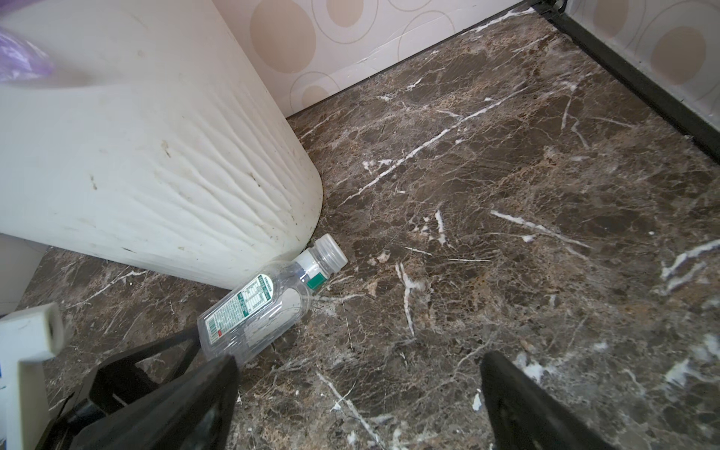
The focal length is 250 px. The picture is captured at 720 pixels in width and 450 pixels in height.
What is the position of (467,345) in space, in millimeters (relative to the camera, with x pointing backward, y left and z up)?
(-223, -95, -102)

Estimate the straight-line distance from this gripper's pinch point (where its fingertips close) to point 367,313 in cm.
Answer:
17.7

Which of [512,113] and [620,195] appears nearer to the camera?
[620,195]

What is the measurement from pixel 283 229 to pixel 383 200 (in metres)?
0.127

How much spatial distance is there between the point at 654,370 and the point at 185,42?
1.264 feet

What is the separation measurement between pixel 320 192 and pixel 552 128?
0.286 metres

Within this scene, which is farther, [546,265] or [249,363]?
[249,363]

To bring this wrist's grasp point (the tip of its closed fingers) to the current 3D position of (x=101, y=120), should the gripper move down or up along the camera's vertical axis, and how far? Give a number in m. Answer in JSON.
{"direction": "up", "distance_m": 0.104}

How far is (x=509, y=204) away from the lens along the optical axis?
263 mm

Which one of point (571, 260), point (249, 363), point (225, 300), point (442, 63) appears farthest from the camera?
point (442, 63)

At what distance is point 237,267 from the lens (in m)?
0.278

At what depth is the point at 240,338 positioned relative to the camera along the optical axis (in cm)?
24.9

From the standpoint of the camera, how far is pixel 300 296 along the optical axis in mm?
277

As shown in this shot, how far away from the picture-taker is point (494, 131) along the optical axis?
1.012ft

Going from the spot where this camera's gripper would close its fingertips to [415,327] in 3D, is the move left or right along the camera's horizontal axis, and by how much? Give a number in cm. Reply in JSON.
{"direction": "right", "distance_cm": 5.5}

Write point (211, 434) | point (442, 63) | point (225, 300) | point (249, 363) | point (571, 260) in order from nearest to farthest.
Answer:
point (211, 434) → point (571, 260) → point (225, 300) → point (249, 363) → point (442, 63)

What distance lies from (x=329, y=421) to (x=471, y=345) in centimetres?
14.7

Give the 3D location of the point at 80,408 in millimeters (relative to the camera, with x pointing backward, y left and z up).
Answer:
(-179, 199, -124)

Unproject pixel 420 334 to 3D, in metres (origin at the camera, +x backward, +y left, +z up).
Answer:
(-0.241, -0.058, -0.100)

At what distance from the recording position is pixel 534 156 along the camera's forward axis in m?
0.276

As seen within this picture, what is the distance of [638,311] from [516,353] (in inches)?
3.69

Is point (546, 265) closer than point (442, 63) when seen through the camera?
Yes

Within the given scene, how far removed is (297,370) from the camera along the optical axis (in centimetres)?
26.7

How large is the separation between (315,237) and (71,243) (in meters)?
0.214

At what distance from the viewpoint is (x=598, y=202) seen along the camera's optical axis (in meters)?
0.235

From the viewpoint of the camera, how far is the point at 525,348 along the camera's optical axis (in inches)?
8.20

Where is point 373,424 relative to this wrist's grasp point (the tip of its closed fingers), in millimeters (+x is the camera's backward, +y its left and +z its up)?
(-129, -13, -117)
